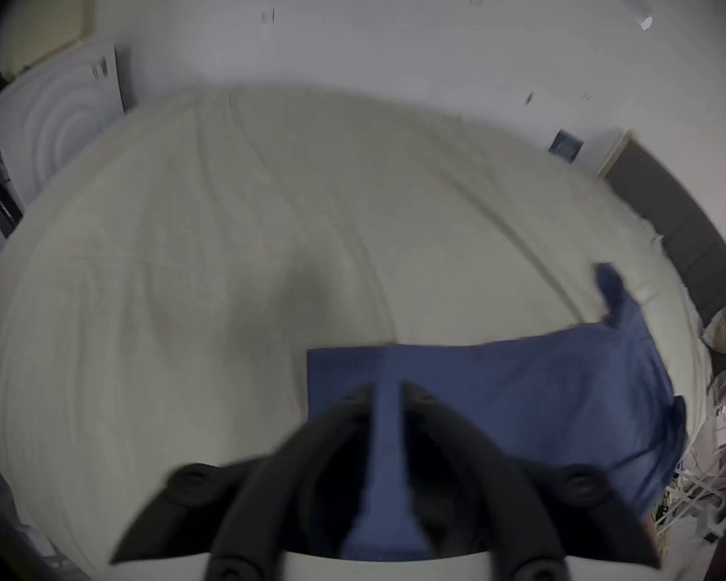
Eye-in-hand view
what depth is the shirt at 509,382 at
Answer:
The camera is 20.5 cm from the shirt at 509,382.
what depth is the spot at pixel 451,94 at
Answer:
The camera is 68.1 cm from the spot at pixel 451,94.
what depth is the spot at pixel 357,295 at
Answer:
The camera is 23.9 cm from the spot at pixel 357,295.
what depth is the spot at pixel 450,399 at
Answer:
The camera is 19.2 cm from the spot at pixel 450,399.
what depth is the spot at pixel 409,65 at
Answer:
The camera is 60.5 cm from the spot at pixel 409,65.
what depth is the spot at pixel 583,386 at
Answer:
The camera is 20.6 cm from the spot at pixel 583,386.
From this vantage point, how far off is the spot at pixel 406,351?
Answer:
It's 21.6 cm away.
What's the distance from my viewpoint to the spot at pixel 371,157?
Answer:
I'd say 37.5 cm.
